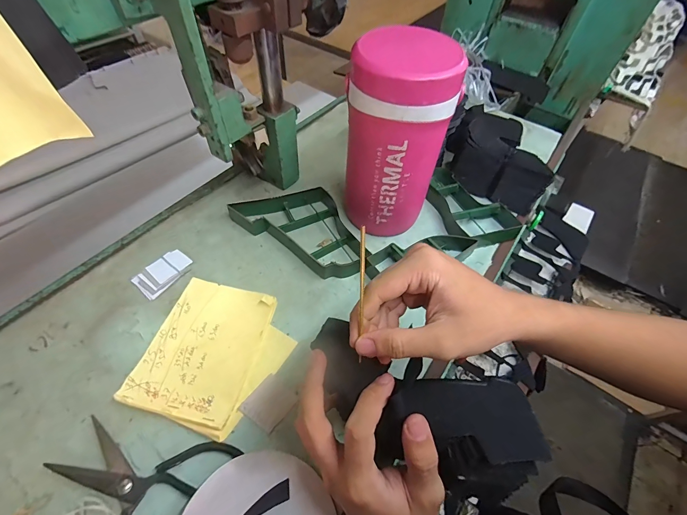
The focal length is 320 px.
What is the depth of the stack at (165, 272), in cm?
42.3
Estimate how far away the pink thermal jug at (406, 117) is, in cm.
40.5
